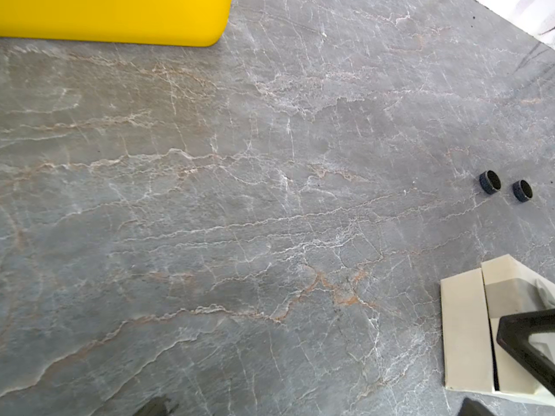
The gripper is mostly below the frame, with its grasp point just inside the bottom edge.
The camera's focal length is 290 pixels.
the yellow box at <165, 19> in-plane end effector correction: Left 8.0 cm and up 12.1 cm.
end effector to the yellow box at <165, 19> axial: 12.9 cm.
